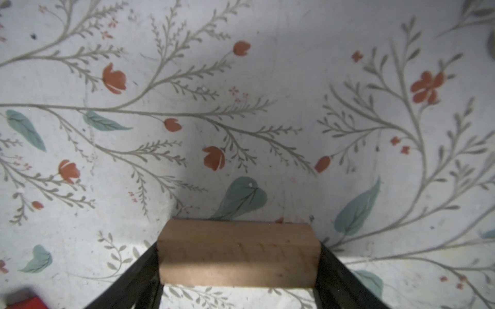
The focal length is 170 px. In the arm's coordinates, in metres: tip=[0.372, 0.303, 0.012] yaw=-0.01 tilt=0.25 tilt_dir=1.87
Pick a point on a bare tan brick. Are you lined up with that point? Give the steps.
Bare tan brick: at (235, 241)
Spot straight below the gripper: (236, 249)
Offset right in the picture: about 0.000 m
Offset up in the picture: about 0.014 m
Picture right, in the arm's axes = (cos(yaw), sin(yaw)) = (cos(-0.01), sin(-0.01)) = (1.000, -0.010)
Picture up, in the arm's axes = (-sin(yaw), cos(yaw)) = (0.010, 1.000)
Move = offset right * picture right + offset up * picture up = 0.000 * (1.000, -0.010) + 0.014 * (0.010, 1.000) = (0.000, 0.014) m
Target = tip + move = (0.372, 0.303) + (0.000, 0.014) = (0.372, 0.317) m
Length of the move = sqrt(0.000^2 + 0.014^2) = 0.014 m
Lined up (within 0.02 m)? 0.014 < 0.02, so yes
